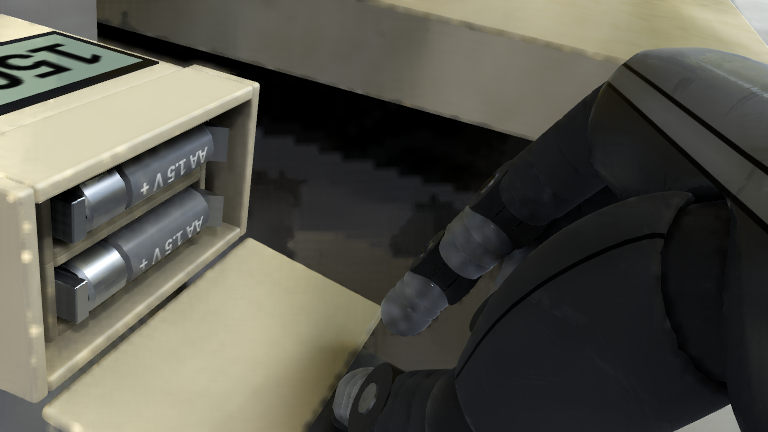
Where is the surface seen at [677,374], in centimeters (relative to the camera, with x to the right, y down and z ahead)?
(3.4, 1.9, 8.1)

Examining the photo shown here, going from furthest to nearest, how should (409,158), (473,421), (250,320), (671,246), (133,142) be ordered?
(409,158) > (250,320) > (133,142) > (473,421) > (671,246)

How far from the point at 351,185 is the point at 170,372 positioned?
30.2 cm

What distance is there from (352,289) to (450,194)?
0.476 feet

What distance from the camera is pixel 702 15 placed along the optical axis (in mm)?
395

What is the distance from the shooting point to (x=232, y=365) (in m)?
0.172

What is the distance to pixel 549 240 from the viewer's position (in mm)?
97

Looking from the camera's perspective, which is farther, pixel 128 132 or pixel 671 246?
pixel 128 132

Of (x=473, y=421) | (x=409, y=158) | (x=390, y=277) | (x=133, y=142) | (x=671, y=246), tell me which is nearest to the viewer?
(x=671, y=246)

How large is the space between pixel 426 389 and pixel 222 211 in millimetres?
100

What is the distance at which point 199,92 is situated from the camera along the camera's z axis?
0.181 m

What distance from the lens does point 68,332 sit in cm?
16.0

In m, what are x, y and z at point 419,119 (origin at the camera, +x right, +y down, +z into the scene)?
(0.031, -0.084, 0.598)

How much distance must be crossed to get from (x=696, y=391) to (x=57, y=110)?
0.462 feet

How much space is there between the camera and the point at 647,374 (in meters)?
0.082

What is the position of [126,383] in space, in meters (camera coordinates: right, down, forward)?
(-0.058, 0.038, 0.157)

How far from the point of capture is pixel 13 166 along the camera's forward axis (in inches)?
5.11

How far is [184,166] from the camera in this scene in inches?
6.90

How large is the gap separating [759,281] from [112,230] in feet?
0.461

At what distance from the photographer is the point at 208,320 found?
0.597 ft

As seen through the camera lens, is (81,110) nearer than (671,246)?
No

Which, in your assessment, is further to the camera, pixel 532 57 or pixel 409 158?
pixel 409 158

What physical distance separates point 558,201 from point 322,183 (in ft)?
1.031
